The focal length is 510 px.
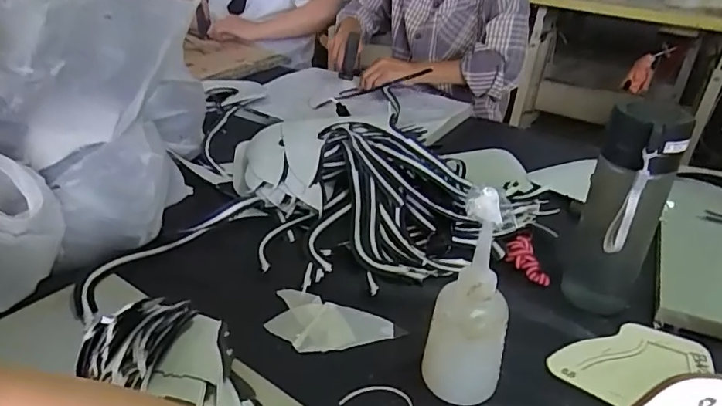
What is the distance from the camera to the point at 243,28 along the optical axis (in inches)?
50.16

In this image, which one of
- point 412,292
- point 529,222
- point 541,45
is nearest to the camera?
point 412,292

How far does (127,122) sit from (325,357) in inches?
12.71

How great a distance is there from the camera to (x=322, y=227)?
2.156 feet

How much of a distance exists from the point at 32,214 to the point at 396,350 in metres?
0.35

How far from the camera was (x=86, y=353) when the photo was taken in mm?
356

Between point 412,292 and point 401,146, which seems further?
point 401,146

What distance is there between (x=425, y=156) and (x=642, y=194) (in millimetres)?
307

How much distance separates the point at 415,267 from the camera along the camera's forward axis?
576 mm

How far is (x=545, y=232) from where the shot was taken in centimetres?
64.1

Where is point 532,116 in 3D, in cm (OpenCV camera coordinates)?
(87.3, -44.4, 260.1)

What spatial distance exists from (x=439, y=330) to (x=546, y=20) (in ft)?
7.78

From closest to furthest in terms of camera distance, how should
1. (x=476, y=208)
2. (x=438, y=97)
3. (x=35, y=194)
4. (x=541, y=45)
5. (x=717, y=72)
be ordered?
(x=476, y=208)
(x=35, y=194)
(x=438, y=97)
(x=717, y=72)
(x=541, y=45)

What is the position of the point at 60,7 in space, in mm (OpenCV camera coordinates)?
(-288, -188, 489)

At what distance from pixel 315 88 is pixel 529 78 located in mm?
1759

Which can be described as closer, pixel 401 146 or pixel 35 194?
pixel 35 194

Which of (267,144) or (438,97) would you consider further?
(438,97)

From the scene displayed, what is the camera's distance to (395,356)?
0.47 m

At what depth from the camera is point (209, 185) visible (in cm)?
72.9

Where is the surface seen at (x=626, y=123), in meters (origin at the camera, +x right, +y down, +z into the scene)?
(0.244, -0.073, 0.468)

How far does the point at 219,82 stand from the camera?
105.4 cm

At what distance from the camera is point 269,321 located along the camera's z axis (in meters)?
0.51

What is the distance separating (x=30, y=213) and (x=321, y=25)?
103.7cm
